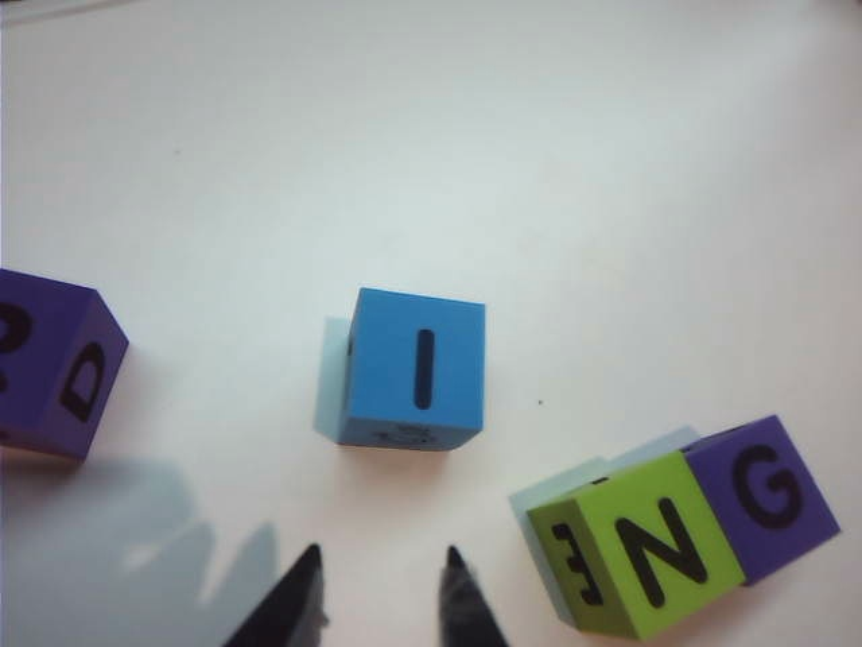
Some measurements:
**Question:** To group a napkin with the purple block at 63,344, which side of the photo, left or right, should it be placed on? Format: JSON
**Answer:** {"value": "left"}

**Question:** Which would a vertical shutter slit moving right-to-left across the frame expose last, the purple block at 63,344 or the blue block at 414,394? Format: JSON
**Answer:** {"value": "the purple block"}

